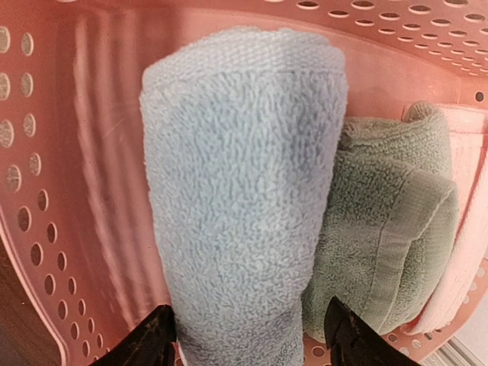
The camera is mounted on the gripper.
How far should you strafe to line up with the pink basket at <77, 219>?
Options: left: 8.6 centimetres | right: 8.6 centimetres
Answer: left: 8.6 centimetres
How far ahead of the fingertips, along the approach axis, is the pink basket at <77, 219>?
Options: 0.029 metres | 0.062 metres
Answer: 0.029 metres
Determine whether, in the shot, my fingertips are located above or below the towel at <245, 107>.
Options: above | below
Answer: below
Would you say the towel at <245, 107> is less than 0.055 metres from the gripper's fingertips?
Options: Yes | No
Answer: No
